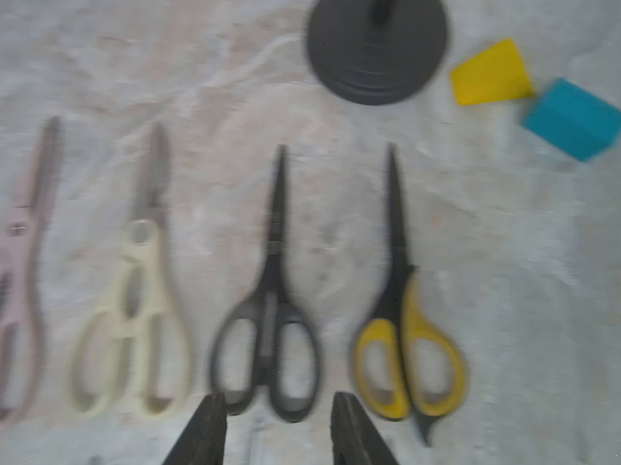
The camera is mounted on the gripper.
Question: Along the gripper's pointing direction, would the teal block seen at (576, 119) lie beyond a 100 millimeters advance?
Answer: yes

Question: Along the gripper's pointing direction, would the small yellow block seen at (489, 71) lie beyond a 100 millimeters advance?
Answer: yes

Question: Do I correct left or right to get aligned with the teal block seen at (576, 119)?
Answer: The answer is right.

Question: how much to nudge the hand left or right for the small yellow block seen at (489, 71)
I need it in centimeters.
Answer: Approximately 15.3 centimeters to the right.

